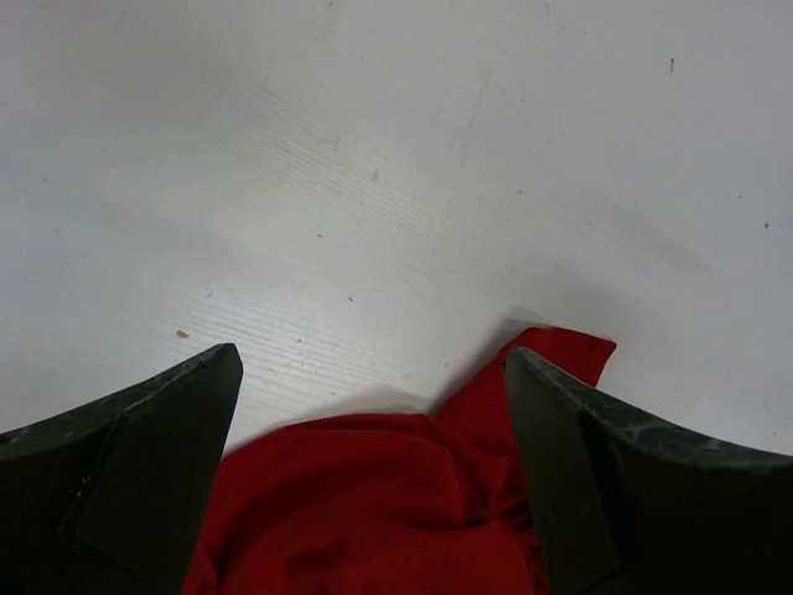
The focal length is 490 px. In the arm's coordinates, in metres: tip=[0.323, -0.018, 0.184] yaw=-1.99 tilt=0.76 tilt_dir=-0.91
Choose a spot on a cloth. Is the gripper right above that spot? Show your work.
Cloth: pixel (367, 502)
Going straight down, the gripper lands at: (269, 271)
Error right in the picture: about 0.043 m
Error up in the picture: about -0.142 m
Picture right, in the arm's axes = (cos(yaw), sin(yaw)) = (cos(-1.99), sin(-1.99)) = (-0.407, -0.913)
Picture up, in the arm's axes = (-sin(yaw), cos(yaw)) = (0.913, -0.407)
Move = error right * picture right + error up * picture up = 0.043 * (-0.407, -0.913) + (-0.142) * (0.913, -0.407) = (-0.147, 0.019) m
New position = tip + move = (0.323, -0.018) + (-0.147, 0.019) = (0.176, 0.001) m
Length of the move = sqrt((-0.147)^2 + 0.019^2) = 0.148 m
Lined up (within 0.02 m)? 0.148 >= 0.02, so no
